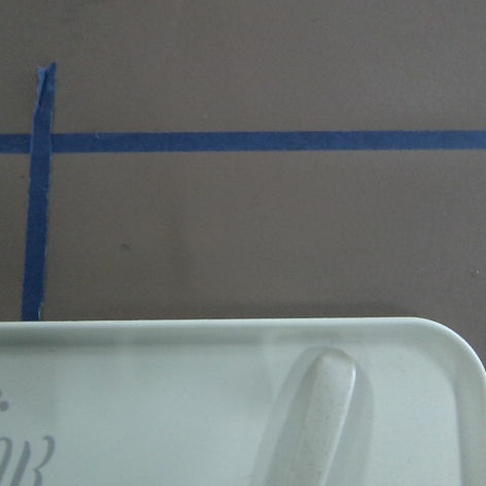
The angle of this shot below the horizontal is 80°.
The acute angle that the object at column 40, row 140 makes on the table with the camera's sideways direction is 89°.
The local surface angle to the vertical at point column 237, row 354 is 89°.
